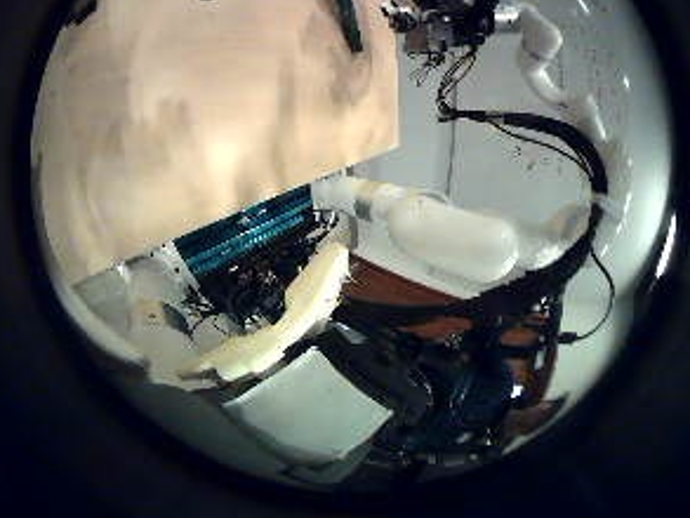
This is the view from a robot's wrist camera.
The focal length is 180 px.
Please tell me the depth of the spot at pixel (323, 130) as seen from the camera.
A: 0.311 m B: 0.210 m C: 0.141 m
A

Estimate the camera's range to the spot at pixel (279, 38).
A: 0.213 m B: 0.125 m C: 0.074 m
B

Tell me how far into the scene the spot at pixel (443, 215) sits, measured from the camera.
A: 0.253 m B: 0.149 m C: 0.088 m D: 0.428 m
A

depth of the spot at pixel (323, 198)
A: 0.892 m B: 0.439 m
B

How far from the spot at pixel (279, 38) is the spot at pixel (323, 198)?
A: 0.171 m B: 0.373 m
B

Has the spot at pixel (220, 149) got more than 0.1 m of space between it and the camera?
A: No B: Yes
B

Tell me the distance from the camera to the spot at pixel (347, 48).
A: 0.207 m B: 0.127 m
A

